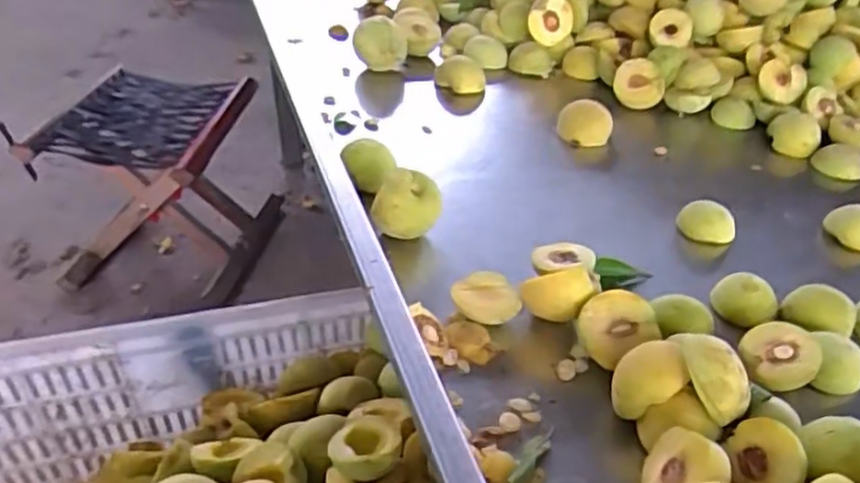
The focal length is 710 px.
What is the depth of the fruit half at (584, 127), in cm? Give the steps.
Endpoints: (556, 124), (613, 124)
True size ≈ 6.4 cm
Size in the image = 613 − 556 = 57 px
Distance from the camera = focal length × true size / size in the image = 710 × 6.4 / 57 = 79.7 cm
